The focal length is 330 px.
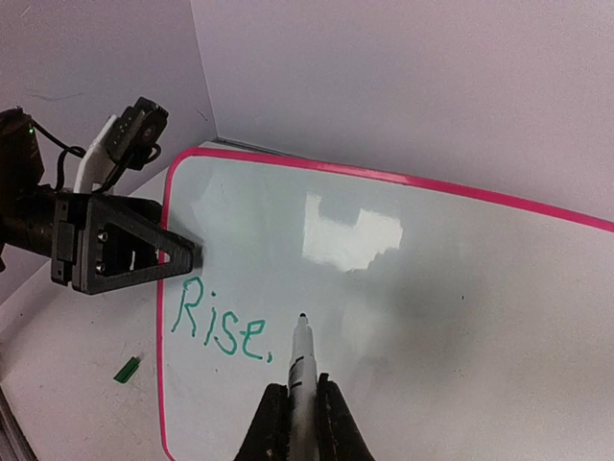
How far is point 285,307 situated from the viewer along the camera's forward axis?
190 millimetres

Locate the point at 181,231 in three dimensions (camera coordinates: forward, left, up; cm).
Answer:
(20.4, 7.5, 0.0)

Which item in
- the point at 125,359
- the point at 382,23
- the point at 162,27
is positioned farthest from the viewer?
the point at 162,27

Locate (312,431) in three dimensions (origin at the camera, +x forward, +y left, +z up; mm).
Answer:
(73, -3, -50)

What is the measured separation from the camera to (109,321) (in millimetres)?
438

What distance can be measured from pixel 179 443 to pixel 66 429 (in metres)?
0.226

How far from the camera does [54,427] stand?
0.305 meters

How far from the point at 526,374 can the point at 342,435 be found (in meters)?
0.159

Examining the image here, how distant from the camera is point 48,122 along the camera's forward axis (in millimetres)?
492

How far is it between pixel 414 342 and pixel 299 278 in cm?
7.5

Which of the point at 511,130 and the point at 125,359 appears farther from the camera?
the point at 511,130

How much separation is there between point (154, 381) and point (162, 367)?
18.2 cm

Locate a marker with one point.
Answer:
(299, 360)

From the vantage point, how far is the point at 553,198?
469mm

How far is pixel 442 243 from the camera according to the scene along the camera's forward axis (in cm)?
16.1

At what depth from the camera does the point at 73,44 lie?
0.469 meters

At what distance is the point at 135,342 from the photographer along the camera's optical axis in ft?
1.342

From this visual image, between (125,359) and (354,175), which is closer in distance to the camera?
(354,175)
